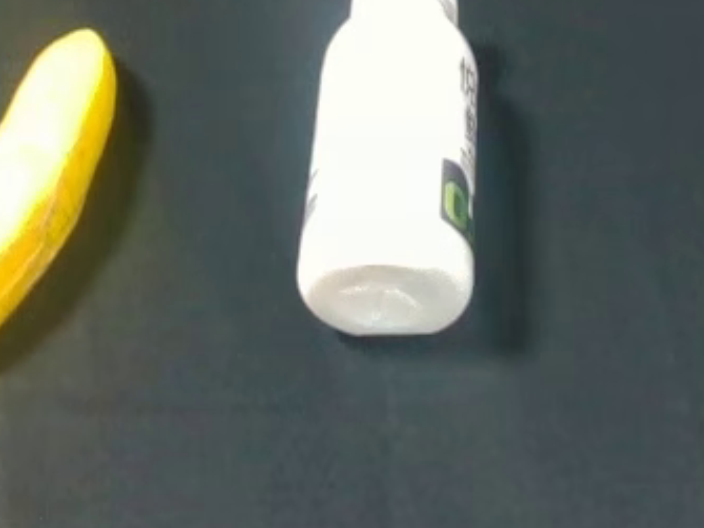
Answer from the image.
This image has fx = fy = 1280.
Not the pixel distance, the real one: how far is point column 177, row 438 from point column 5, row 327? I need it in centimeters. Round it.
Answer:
~8 centimeters
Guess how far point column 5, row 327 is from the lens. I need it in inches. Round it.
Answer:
18 inches.
